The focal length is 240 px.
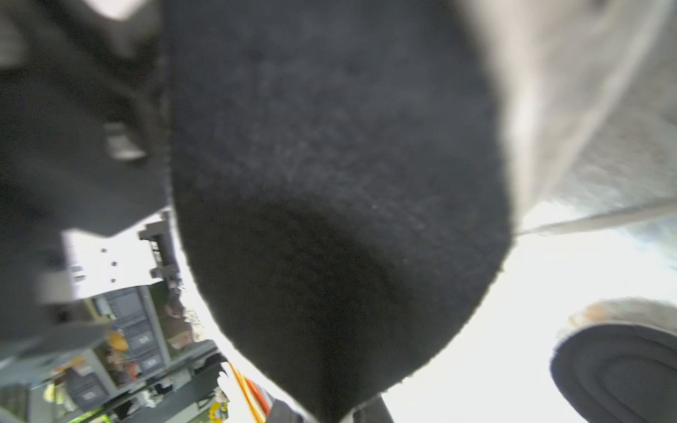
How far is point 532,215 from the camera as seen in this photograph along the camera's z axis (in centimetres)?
13.2

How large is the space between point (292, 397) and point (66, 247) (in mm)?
83

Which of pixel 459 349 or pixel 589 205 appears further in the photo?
pixel 459 349

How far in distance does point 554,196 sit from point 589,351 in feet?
0.250

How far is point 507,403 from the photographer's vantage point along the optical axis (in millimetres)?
165

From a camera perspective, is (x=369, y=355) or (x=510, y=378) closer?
(x=369, y=355)

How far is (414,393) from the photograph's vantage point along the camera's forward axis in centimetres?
22.7

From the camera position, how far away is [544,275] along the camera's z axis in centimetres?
13.4

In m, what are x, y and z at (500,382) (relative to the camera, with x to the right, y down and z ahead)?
(0.121, 0.103, 0.165)

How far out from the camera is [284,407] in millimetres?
66

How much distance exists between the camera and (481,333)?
0.551ft

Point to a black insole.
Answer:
[329,183]

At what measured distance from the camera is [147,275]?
1.067 ft

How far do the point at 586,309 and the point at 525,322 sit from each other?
1.18 inches

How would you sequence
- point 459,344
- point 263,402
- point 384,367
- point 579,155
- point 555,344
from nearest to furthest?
point 384,367
point 579,155
point 555,344
point 459,344
point 263,402

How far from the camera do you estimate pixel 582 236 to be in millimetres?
120

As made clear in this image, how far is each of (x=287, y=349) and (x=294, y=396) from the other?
12 millimetres

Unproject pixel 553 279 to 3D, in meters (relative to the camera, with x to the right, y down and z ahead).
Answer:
(0.126, 0.028, 0.132)
